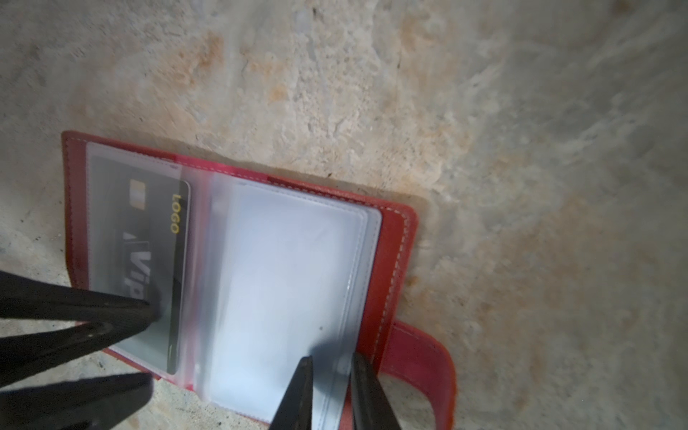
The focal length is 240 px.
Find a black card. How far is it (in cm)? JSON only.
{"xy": [137, 199], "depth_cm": 11.3}
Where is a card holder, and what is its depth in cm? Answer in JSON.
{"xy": [266, 262], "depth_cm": 10.0}
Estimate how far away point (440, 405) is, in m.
0.09
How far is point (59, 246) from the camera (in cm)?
13.6
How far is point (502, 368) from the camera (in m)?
0.09
